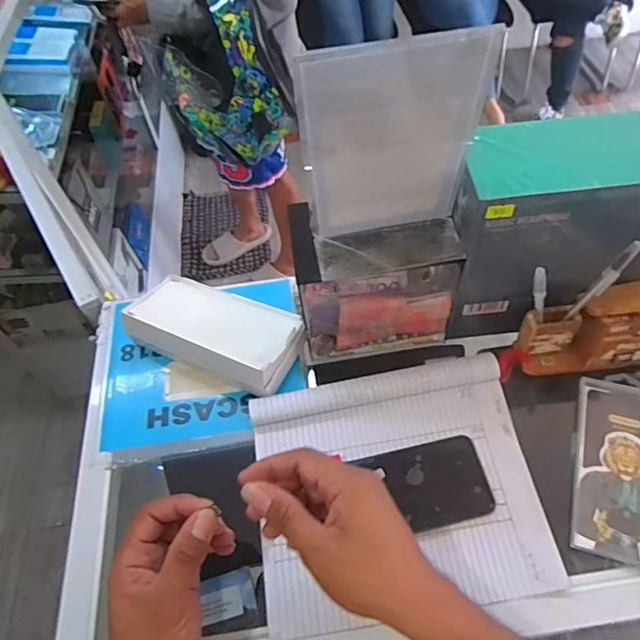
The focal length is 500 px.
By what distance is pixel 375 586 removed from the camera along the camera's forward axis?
0.288 meters

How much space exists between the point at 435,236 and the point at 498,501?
0.248m

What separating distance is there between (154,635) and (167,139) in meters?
1.948

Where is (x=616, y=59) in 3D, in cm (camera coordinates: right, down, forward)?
(139.0, -120.3, 234.0)

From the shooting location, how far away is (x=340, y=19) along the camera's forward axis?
2064mm

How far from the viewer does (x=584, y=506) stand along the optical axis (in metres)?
0.423

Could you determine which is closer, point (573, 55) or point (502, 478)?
point (502, 478)

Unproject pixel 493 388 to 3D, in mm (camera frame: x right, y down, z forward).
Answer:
(175, 70, 487)

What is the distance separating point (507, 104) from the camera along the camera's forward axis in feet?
8.349

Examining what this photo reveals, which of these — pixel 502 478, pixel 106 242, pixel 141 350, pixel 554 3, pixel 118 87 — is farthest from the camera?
pixel 554 3

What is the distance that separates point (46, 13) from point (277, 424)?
1564mm

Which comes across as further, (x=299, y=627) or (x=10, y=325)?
(x=10, y=325)

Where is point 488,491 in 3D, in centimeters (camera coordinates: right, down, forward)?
(15.4, 15.7, 43.7)

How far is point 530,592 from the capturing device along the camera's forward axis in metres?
0.389

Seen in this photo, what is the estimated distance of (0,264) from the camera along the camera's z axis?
1.272m

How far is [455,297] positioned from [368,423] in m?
0.153

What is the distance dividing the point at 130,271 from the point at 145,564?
1219 mm

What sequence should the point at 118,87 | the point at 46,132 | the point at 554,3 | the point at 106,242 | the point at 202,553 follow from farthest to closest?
the point at 554,3 > the point at 118,87 > the point at 106,242 > the point at 46,132 > the point at 202,553

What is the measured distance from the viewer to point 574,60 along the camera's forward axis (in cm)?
219.2

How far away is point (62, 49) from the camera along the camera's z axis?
1.416 metres

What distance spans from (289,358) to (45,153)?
92.0 centimetres

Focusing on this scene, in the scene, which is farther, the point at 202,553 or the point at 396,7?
the point at 396,7

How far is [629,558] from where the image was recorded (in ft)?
1.303
